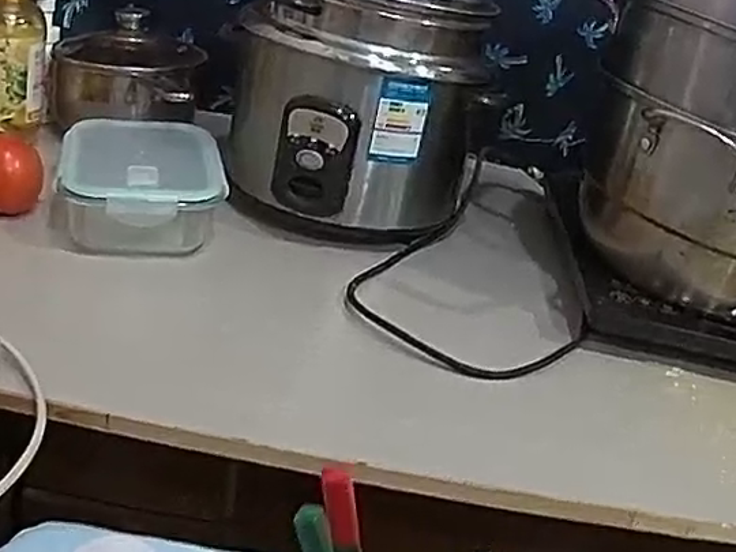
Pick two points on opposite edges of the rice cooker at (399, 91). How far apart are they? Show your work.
Physical size ≈ 25.2 cm
Opposite edges: (239, 82), (501, 98)
Size in pixels = √((501 - 239)² + (98 - 82)²) = 262 px
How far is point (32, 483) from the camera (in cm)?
70.6
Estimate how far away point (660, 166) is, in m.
0.671
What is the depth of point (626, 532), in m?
0.635
